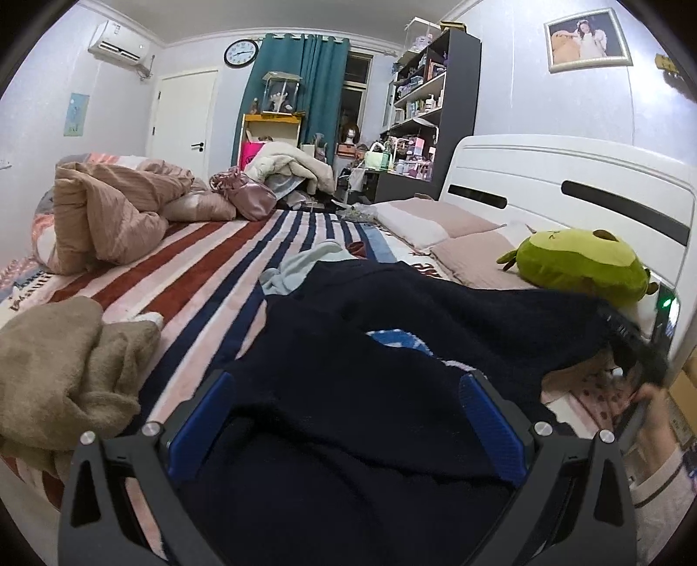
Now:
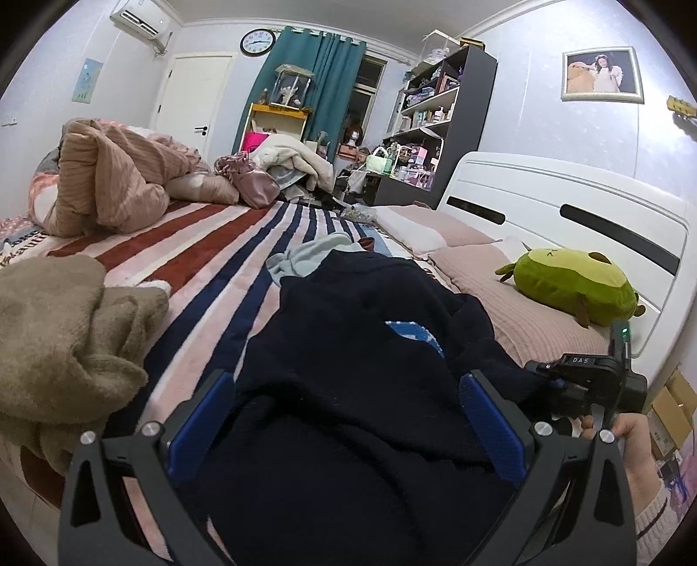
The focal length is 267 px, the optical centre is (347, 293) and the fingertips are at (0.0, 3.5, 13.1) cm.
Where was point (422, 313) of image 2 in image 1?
[409, 318]
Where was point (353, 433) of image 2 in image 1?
[327, 451]
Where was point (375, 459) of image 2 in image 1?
[348, 476]
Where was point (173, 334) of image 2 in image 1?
[168, 361]
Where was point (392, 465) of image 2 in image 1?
[365, 482]
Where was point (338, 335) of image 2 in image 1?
[318, 352]
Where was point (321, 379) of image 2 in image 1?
[298, 398]
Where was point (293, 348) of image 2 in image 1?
[273, 369]
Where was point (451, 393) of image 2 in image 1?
[445, 397]
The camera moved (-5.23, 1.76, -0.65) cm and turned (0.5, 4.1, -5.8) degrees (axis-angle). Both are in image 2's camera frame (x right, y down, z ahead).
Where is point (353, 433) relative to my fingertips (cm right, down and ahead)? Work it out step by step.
Same point in image 1: (327, 451)
Lens distortion: too large to triangulate
Estimated depth: about 21.7 cm
Right of the camera: about 0.6 cm
Down from the camera: about 12.6 cm
Offset = (right, down, depth) - fingertips = (0.6, 12.6, 21.7) - (0.0, 3.5, 13.1) = (0.6, 9.1, 8.6) cm
Between the fingers? no
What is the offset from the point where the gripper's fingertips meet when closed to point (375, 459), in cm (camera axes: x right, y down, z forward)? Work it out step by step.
Same point in image 1: (348, 476)
Lens distortion: too large to triangulate
Estimated depth: about 19.9 cm
Right of the camera: about 2.4 cm
Down from the camera: about 14.5 cm
Offset = (right, down, depth) - fingertips = (2.4, 14.5, 19.9) - (0.0, 3.5, 13.1) = (2.4, 11.0, 6.8) cm
Between the fingers? no
